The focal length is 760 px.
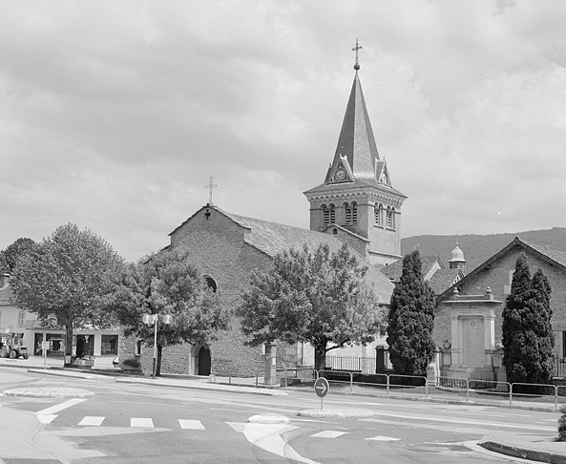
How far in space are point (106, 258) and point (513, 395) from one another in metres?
36.1

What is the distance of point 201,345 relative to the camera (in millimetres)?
48622

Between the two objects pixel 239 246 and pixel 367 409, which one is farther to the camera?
pixel 239 246

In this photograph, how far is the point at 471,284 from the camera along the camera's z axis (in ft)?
142

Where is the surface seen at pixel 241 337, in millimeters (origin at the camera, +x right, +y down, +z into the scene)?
(-2781, 6985, 49950)

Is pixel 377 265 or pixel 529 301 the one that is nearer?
pixel 529 301

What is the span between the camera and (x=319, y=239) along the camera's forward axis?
6223 cm

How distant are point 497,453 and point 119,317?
115 feet

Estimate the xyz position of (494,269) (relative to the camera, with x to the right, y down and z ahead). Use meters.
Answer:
(11.90, 2.12, 42.46)

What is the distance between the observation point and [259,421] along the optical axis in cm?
1829

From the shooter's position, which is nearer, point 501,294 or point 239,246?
point 501,294

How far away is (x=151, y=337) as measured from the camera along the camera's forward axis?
45.2m

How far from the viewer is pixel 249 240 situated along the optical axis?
50986 millimetres

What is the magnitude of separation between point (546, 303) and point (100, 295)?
103ft

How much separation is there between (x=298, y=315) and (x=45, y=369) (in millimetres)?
16830

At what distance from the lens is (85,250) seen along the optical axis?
192 ft

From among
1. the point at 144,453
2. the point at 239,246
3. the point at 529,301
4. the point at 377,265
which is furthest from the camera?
the point at 377,265

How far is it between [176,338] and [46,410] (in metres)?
26.3

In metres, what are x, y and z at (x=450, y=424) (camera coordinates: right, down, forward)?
(4.61, 5.28, 20.72)

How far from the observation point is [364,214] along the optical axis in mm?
74119

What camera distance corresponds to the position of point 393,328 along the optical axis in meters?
39.7

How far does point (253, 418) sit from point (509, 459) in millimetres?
7315

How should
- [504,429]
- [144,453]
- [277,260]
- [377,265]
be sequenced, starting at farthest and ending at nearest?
1. [377,265]
2. [277,260]
3. [504,429]
4. [144,453]
